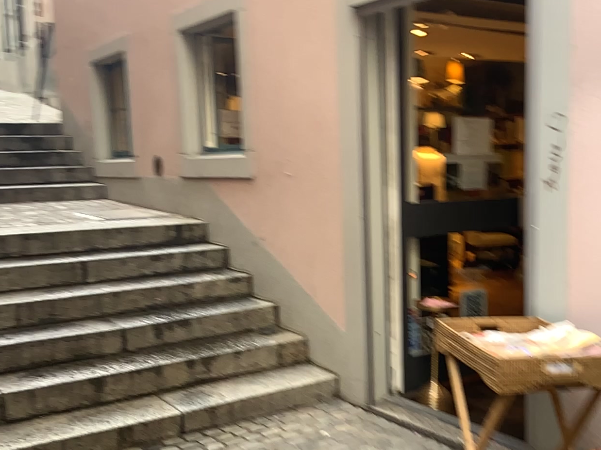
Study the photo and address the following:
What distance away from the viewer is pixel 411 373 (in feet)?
13.9

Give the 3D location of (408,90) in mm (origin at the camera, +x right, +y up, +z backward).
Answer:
(572, 718, -4146)

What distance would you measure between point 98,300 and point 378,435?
1.95m

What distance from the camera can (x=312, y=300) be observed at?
4708mm

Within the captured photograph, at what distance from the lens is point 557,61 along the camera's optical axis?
10.0 feet

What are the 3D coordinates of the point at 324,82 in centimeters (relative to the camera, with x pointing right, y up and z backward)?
(14, 82, -451)

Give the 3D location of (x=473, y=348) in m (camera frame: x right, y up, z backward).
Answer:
(0.59, -0.42, -2.60)

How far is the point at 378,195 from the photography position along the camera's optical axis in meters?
4.19

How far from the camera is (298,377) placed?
435 cm

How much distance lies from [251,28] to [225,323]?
73.0 inches

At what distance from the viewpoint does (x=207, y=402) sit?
404 cm

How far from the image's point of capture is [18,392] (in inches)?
158

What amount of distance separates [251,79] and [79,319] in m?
1.83

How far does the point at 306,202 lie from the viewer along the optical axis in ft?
15.4

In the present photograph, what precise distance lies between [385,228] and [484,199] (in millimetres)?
939

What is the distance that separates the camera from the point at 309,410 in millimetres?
4314
